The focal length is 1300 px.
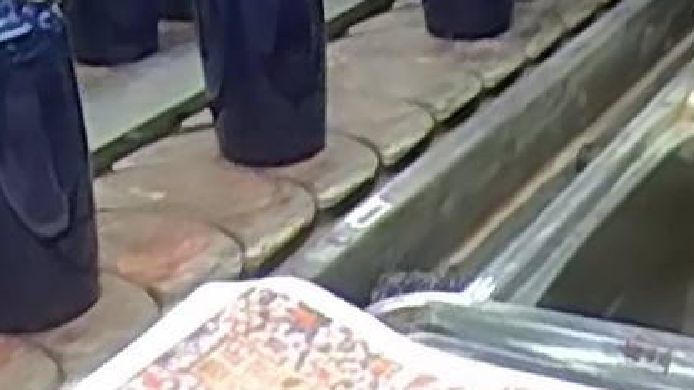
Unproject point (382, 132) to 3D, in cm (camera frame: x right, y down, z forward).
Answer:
(2.6, -4.4, 92.9)

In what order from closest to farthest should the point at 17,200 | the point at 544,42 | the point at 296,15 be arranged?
1. the point at 17,200
2. the point at 296,15
3. the point at 544,42

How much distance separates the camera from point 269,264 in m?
0.742

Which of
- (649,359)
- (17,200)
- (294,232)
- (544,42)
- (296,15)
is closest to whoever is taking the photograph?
(649,359)

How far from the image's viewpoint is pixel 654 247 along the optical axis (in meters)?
0.962

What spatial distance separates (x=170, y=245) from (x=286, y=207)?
0.265ft

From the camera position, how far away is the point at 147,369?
2.059 ft

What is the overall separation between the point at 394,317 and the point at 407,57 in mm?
464

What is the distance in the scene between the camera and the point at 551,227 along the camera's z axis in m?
0.813

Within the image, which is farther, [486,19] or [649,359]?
[486,19]

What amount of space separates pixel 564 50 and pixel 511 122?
23.1 cm

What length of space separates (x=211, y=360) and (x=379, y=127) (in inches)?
13.59

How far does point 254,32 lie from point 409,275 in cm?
21.2

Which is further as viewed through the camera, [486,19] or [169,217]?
[486,19]

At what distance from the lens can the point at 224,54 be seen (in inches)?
34.74

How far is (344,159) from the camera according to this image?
88.7 cm

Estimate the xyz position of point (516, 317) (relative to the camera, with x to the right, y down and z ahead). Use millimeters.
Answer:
(88, 64, 675)

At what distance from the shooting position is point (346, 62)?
1.097 metres

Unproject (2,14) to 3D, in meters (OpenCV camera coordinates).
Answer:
(-0.176, -0.092, 0.671)

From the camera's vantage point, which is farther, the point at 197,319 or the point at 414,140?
the point at 414,140

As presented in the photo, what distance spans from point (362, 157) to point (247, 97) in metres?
0.089

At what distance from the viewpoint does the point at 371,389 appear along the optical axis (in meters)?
0.643

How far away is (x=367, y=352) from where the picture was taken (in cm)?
66.7
